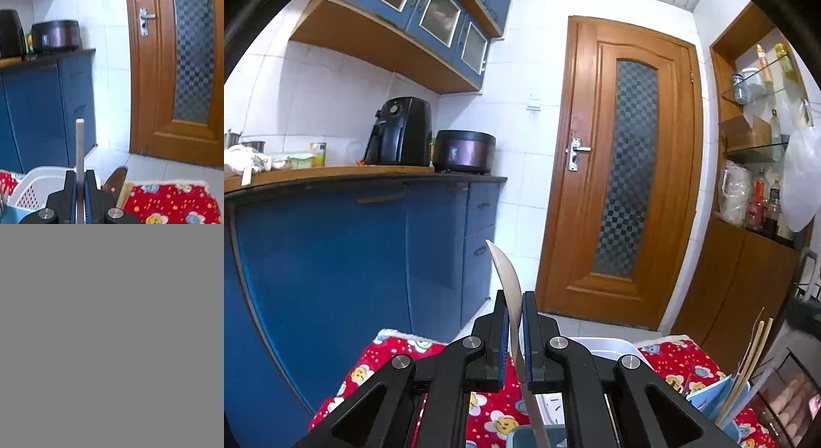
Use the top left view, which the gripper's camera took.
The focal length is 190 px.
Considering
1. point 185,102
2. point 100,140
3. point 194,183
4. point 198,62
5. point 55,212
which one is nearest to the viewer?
point 55,212

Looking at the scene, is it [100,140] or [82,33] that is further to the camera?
[100,140]

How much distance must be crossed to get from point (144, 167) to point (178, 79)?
2.126ft

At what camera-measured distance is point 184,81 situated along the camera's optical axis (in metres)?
1.172

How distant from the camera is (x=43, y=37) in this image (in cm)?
106.6

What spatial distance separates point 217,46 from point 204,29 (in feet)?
0.423

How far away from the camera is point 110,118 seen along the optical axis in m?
1.484

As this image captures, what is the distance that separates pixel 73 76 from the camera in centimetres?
116.6

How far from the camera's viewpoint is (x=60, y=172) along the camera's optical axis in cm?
32.1

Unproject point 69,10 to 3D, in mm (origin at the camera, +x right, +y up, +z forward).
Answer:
(-286, 762, 1277)

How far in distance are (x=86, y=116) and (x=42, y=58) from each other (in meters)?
0.625

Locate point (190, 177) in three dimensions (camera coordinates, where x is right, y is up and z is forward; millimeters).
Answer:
(557, -435, 1208)

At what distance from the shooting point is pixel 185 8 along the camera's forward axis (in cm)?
100.6

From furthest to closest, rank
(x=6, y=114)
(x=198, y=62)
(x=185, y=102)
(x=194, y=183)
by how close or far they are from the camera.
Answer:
1. (x=185, y=102)
2. (x=198, y=62)
3. (x=6, y=114)
4. (x=194, y=183)

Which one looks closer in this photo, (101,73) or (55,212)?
(55,212)

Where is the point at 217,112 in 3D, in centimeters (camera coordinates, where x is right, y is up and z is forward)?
(70.3, 0.6, 114.2)

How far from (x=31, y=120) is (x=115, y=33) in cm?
79.8

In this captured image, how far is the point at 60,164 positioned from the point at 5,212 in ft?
3.338

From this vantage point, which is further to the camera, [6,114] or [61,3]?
[61,3]

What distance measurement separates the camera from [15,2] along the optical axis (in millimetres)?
1174

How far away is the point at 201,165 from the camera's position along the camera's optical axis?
129.5cm

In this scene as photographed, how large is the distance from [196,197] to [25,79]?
0.784m

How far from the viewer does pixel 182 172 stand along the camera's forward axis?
1265 millimetres
